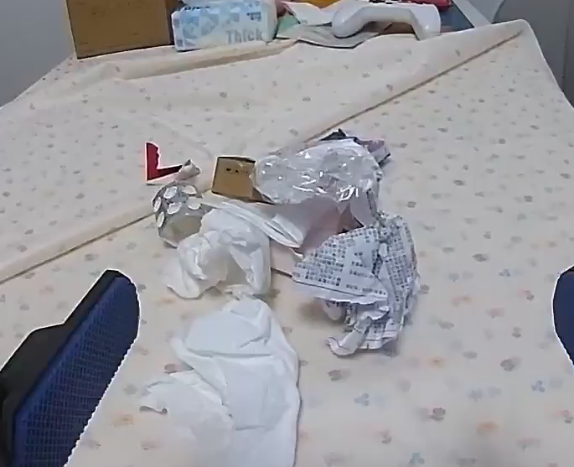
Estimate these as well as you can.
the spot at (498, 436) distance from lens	219 mm
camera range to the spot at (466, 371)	252 mm
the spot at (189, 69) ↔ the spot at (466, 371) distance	513 mm
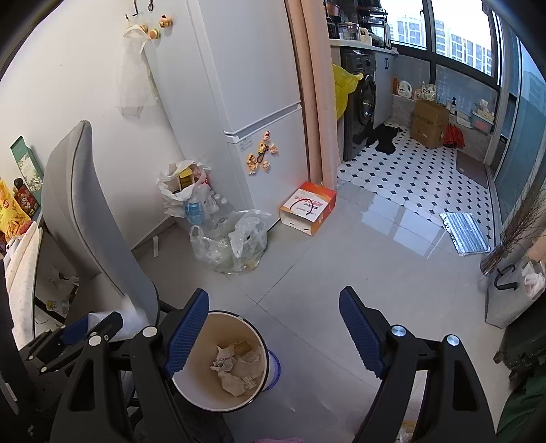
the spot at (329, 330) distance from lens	752 mm
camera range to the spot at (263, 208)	1000 mm
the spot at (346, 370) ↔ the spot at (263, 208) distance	802 mm
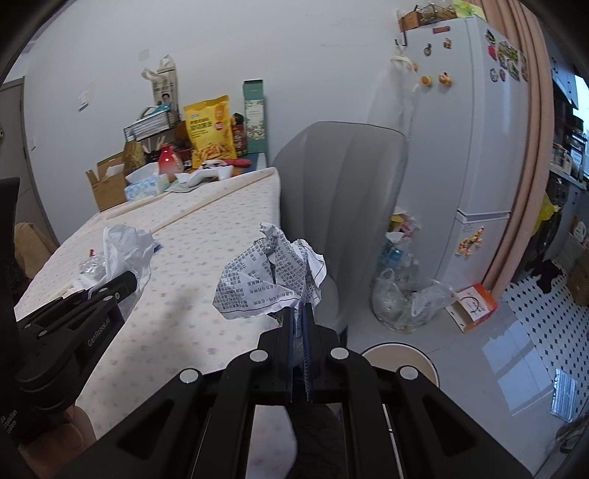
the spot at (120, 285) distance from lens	135 mm
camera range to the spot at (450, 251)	832 mm
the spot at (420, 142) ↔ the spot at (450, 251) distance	529 mm
